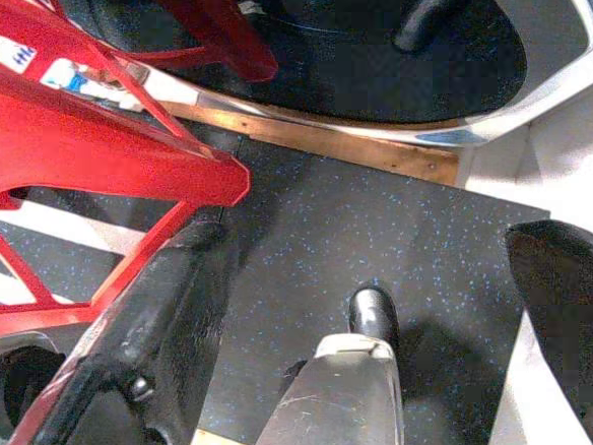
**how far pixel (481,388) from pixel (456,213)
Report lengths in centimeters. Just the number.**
25.9

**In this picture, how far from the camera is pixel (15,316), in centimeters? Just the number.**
49.3

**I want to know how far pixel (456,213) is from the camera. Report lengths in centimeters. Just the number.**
60.9

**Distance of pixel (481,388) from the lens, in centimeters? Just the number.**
59.9

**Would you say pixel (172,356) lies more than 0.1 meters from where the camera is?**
No.

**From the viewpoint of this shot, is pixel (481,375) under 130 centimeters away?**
Yes.

